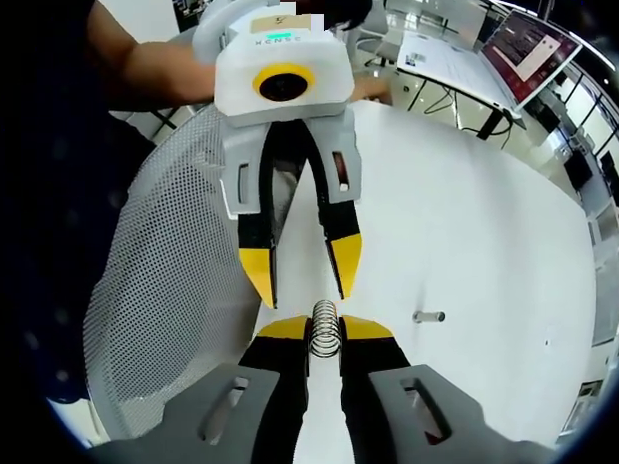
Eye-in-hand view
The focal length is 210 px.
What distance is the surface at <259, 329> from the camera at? 9.4 in
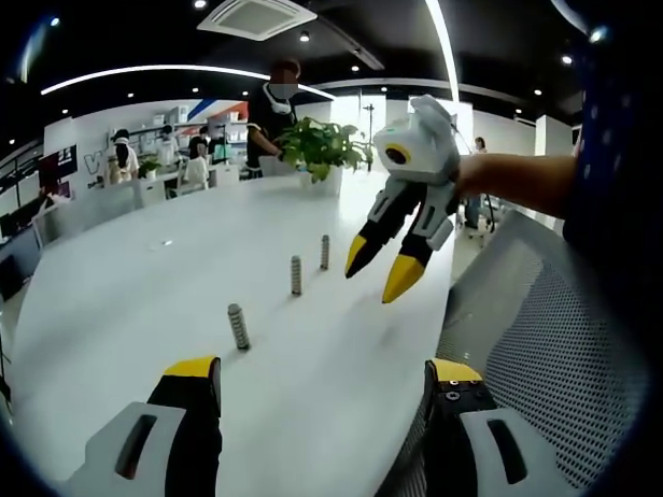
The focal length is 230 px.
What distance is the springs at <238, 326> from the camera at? 8.1 in
